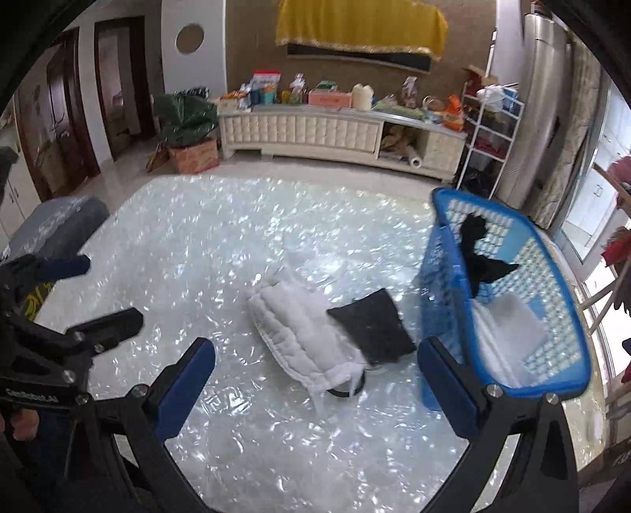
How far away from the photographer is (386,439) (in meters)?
0.192

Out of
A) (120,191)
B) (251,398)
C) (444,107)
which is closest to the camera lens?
(251,398)

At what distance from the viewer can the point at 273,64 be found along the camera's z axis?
131.5cm

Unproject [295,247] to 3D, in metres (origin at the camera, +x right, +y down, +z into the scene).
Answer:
(-0.034, -0.033, 0.374)

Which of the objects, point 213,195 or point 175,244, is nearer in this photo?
point 175,244

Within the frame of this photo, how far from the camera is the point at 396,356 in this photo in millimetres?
242

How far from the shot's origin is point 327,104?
49.49 inches

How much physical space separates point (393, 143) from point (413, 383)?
171.8 cm

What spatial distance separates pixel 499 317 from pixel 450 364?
0.173 m

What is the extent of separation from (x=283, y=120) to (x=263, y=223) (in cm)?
132.3

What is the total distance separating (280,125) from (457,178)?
1.295 m

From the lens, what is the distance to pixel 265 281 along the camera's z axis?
0.327m

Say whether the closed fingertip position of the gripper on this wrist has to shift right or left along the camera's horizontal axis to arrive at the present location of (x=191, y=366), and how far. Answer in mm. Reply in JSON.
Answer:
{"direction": "left", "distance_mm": 51}

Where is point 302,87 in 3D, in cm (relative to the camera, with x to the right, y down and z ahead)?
(-9.5, -116.0, 122.7)

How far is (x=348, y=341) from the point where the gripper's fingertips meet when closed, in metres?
0.128

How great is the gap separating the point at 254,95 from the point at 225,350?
1.671 meters

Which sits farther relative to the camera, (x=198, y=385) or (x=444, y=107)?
(x=444, y=107)

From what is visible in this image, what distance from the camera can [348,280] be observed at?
13.11 inches

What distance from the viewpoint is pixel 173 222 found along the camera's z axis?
1.358ft

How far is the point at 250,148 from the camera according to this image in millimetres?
1569

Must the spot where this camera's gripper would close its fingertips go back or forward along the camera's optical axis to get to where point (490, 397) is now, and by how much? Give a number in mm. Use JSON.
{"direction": "back", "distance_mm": 73}

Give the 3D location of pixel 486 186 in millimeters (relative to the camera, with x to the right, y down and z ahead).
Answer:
(1255, -607, 1394)

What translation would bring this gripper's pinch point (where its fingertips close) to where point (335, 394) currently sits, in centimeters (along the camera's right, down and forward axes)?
(1.7, 9.2, 9.4)

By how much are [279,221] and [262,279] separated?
0.435ft

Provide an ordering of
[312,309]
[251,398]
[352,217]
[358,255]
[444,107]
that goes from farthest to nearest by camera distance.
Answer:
[444,107] > [352,217] > [358,255] > [312,309] > [251,398]

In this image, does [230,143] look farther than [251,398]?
Yes

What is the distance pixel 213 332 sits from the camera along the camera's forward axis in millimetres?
270
